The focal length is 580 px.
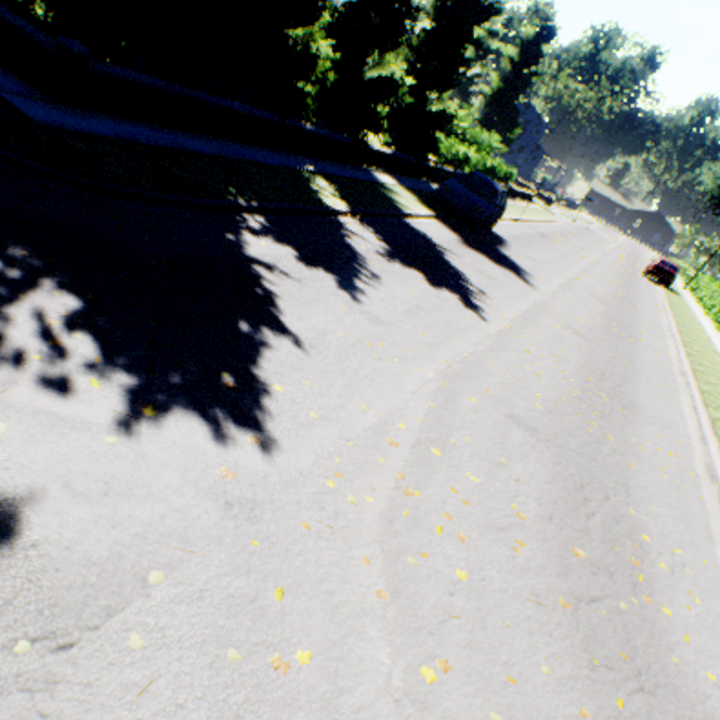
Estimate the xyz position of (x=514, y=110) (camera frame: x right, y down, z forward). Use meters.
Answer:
(16.25, -26.67, 66.27)

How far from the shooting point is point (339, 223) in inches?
499

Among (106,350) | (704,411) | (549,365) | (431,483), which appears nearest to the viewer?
(106,350)

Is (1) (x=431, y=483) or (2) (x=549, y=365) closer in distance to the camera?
(1) (x=431, y=483)

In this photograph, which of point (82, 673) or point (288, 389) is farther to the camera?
point (288, 389)

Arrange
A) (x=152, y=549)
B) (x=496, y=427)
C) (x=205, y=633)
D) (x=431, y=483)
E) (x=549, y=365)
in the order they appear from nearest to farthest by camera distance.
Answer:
(x=205, y=633) < (x=152, y=549) < (x=431, y=483) < (x=496, y=427) < (x=549, y=365)

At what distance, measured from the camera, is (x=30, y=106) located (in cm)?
863

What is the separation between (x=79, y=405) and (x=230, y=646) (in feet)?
6.57

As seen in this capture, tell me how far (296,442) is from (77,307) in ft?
7.43

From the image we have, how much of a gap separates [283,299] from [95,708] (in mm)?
5578

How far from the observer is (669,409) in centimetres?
1313

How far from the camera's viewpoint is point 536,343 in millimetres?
12165

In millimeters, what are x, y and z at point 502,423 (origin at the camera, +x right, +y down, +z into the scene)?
(1783, 838, 7661)

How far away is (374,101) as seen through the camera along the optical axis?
63.2 feet

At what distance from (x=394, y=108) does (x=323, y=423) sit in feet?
71.1

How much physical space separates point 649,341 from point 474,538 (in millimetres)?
17008

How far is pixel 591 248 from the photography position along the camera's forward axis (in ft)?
142

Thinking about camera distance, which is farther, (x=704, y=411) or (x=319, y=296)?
(x=704, y=411)

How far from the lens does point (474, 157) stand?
3438cm

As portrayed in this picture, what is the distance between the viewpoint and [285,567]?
12.1ft

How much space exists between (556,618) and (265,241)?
6.66 meters

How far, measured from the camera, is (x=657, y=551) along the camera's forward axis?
6.80 m

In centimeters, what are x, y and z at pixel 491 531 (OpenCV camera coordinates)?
(116, 156, 532)
